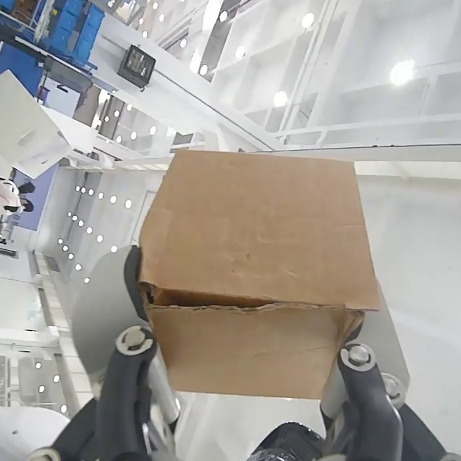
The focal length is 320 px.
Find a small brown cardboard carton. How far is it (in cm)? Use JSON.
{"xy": [259, 279], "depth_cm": 9.3}
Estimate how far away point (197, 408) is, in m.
6.246
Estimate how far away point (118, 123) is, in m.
8.028
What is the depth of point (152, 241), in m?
0.100
